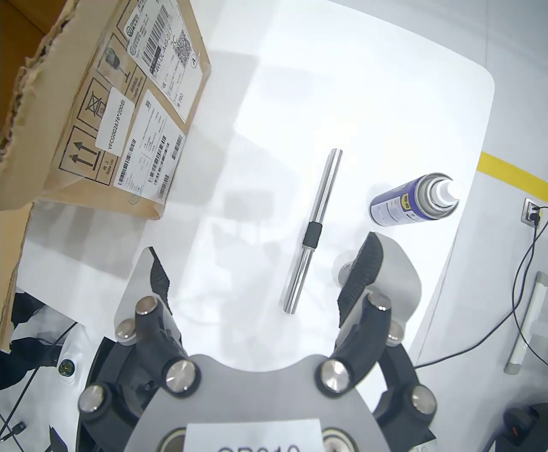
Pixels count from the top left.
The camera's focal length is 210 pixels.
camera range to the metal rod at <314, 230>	10 inches
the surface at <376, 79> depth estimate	11 inches
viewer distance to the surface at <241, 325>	11 inches
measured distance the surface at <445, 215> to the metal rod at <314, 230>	5 inches
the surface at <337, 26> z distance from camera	11 inches
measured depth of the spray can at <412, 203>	8 inches
